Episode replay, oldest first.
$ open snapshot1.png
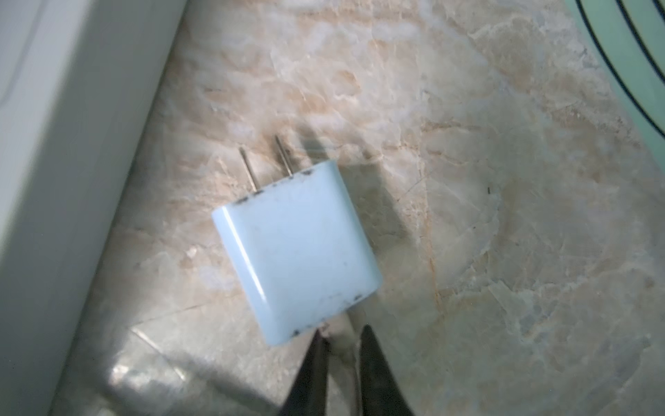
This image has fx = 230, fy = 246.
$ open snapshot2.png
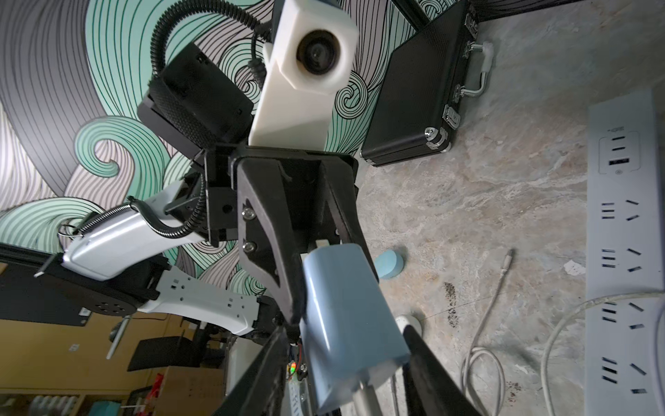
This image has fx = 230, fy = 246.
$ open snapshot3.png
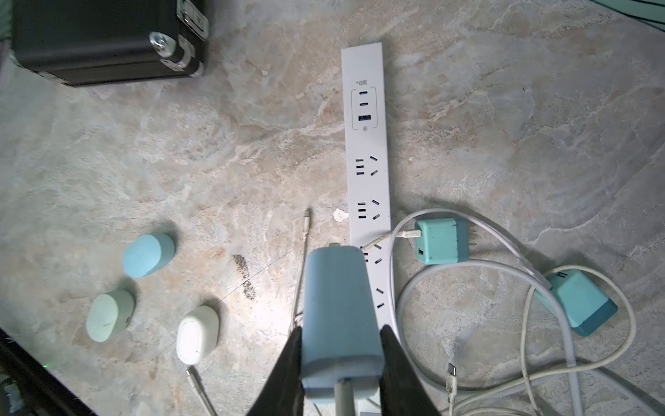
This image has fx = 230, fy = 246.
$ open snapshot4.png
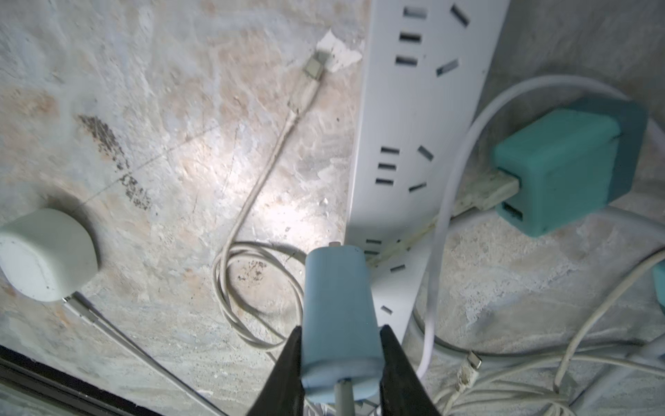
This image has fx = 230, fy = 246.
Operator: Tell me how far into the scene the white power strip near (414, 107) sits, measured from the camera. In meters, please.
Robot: 0.092
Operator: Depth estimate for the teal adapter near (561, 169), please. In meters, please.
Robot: 0.093
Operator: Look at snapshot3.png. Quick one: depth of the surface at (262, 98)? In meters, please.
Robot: 0.295
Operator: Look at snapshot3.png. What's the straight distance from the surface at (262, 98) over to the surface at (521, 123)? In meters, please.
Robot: 0.298
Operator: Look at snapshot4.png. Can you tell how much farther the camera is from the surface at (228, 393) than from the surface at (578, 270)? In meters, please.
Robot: 0.095
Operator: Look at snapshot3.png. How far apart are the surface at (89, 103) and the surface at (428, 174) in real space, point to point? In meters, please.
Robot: 0.474
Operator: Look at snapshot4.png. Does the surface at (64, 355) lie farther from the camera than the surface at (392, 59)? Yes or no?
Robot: Yes.
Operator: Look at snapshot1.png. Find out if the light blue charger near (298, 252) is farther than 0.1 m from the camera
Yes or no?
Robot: No.
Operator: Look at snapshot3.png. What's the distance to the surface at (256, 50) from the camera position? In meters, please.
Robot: 0.295
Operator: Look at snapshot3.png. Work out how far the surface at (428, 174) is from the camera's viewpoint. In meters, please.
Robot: 0.264
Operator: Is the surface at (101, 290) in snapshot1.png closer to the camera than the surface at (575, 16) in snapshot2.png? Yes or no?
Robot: Yes.
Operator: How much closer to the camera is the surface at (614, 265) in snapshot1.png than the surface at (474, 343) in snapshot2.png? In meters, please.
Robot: 0.158
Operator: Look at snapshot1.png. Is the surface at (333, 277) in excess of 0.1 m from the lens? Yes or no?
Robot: No.
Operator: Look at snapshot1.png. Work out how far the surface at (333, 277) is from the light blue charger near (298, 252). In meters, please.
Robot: 0.014
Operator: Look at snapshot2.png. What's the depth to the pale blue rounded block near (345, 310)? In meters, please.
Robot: 0.079
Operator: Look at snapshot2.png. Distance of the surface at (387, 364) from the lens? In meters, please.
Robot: 0.074
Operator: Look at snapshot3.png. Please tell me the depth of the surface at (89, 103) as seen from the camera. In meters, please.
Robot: 0.333
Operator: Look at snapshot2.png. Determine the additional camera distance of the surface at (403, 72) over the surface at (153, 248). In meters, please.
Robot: 0.256
